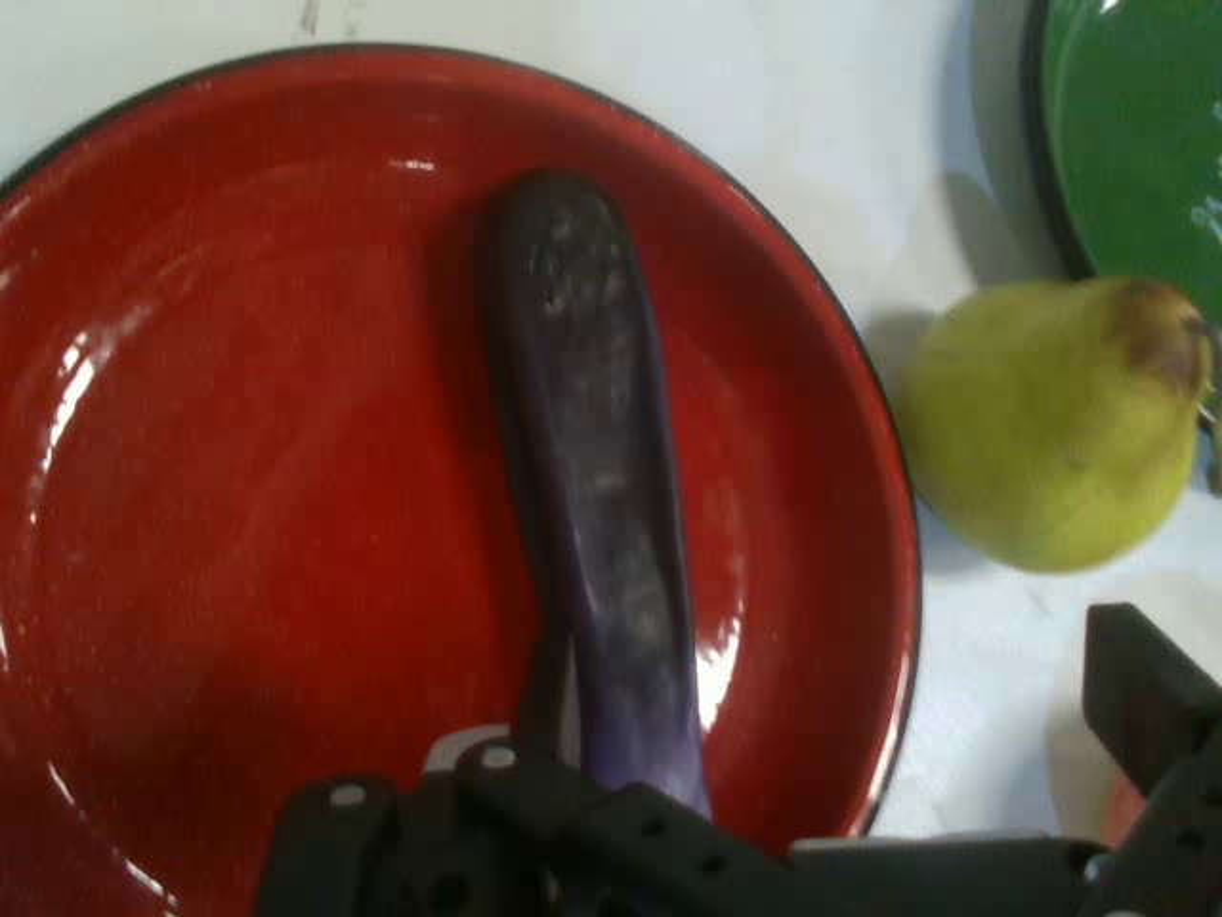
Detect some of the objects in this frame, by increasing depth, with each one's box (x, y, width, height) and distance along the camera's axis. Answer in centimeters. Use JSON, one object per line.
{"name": "purple eggplant", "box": [477, 172, 231, 642], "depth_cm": 27.4}
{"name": "red plate", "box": [0, 48, 920, 869], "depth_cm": 27.9}
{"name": "green pear", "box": [895, 279, 316, 292], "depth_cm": 28.0}
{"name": "green plate", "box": [1035, 0, 187, 321], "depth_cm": 39.2}

